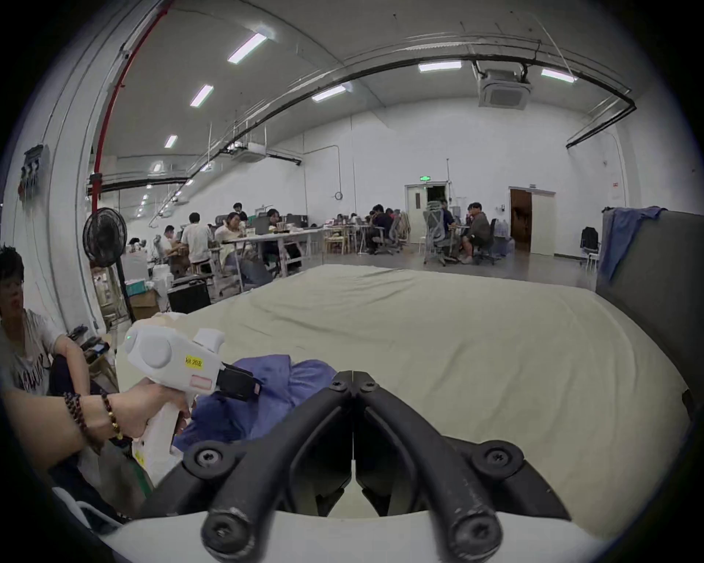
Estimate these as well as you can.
**For the spot at 355,194 and the spot at 481,127, which is farther from the camera? Format: JSON**
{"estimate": "spot at 355,194"}

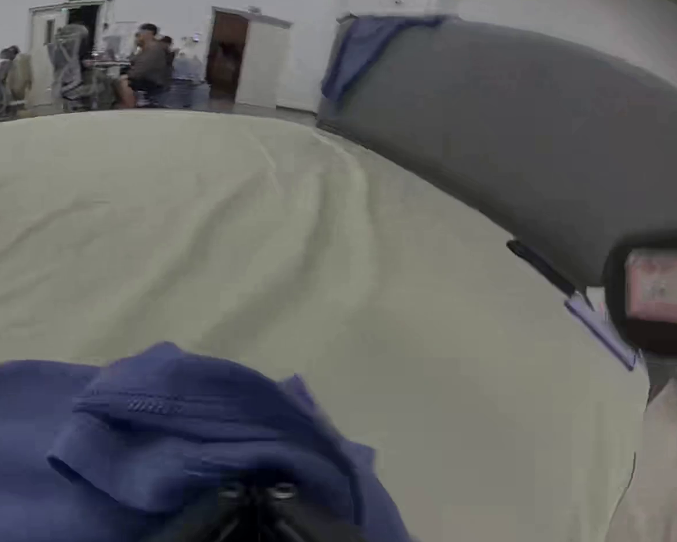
**For the spot at 381,407 and the spot at 182,236, which is farther from the camera? Format: JSON**
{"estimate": "spot at 182,236"}

